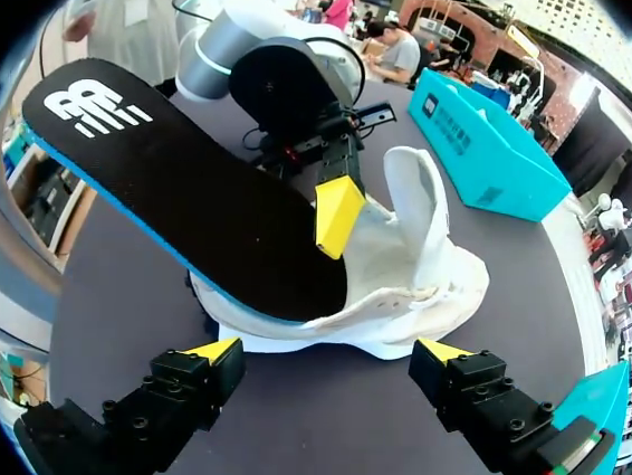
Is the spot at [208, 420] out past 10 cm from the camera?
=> no
